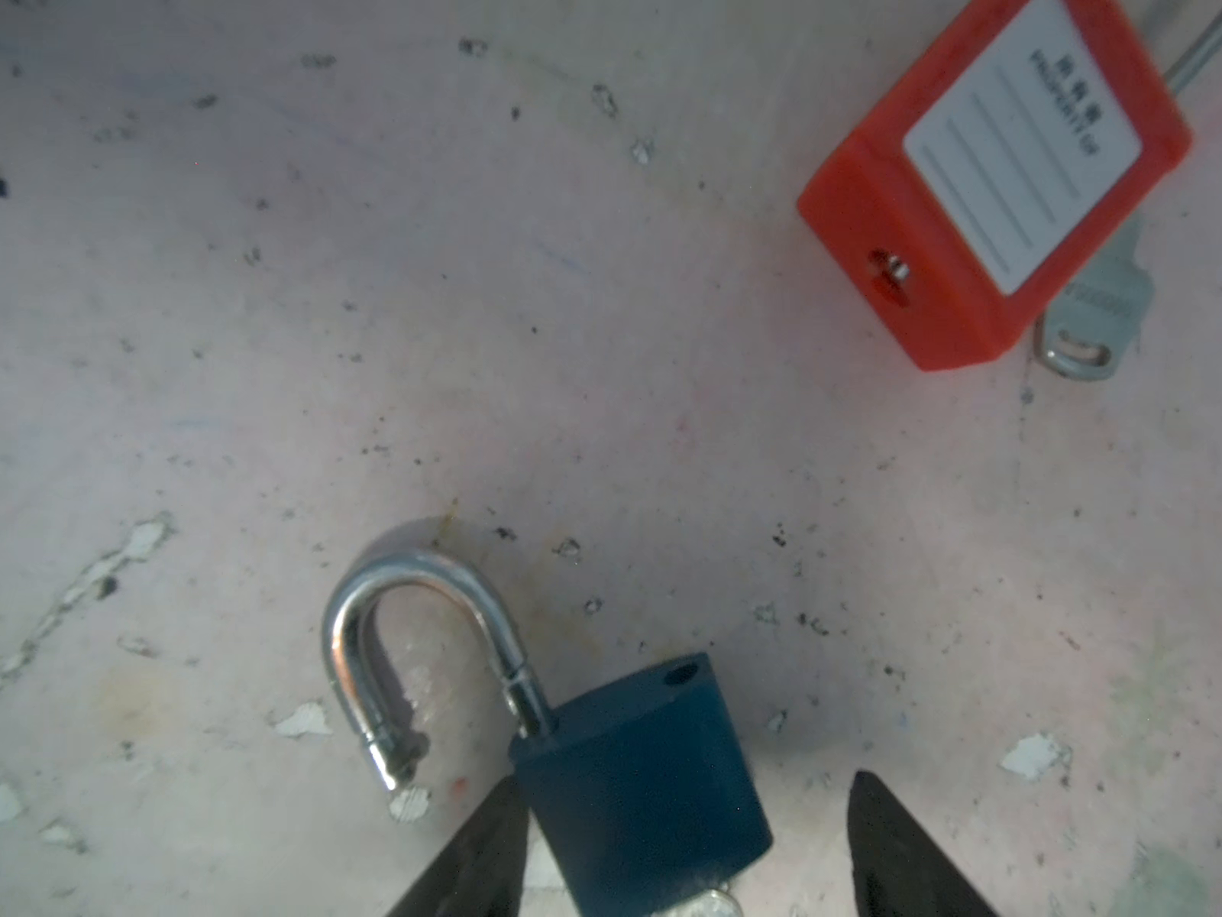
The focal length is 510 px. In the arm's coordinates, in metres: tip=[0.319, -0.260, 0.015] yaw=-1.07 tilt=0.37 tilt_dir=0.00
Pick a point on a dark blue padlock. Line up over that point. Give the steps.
Dark blue padlock: at (636, 738)
Going straight down, the gripper lands at: (678, 799)
Gap right in the picture ≈ -0.008 m
Gap up in the picture ≈ 0.016 m
Picture right, in the arm's axes = (cos(yaw), sin(yaw)) = (cos(-1.07), sin(-1.07)) = (0.480, -0.877)
Picture up, in the arm's axes = (-sin(yaw), cos(yaw)) = (0.877, 0.480)
Move = gap right * picture right + gap up * picture up = -0.008 * (0.480, -0.877) + 0.016 * (0.877, 0.480) = (0.010, 0.015) m
Goal = tip + move = (0.319, -0.260) + (0.010, 0.015) = (0.329, -0.245) m
Length of the move = sqrt(0.010^2 + 0.015^2) = 0.018 m
Lined up before the move (within 0.02 m)? 0.018 < 0.02, so yes
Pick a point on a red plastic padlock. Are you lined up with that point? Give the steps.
Red plastic padlock: at (994, 189)
Going straight down, the gripper lands at: (678, 799)
Gap right in the picture ≈ 0.045 m
Gap up in the picture ≈ 0.095 m
Picture right, in the arm's axes = (cos(yaw), sin(yaw)) = (cos(-1.07), sin(-1.07)) = (0.480, -0.877)
Picture up, in the arm's axes = (-sin(yaw), cos(yaw)) = (0.877, 0.480)
Move = gap right * picture right + gap up * picture up = 0.045 * (0.480, -0.877) + 0.095 * (0.877, 0.480) = (0.105, 0.006) m
Goal = tip + move = (0.319, -0.260) + (0.105, 0.006) = (0.424, -0.254) m
Length of the move = sqrt(0.105^2 + 0.006^2) = 0.105 m
Lined up (within 0.02 m)? 0.105 >= 0.02, so no
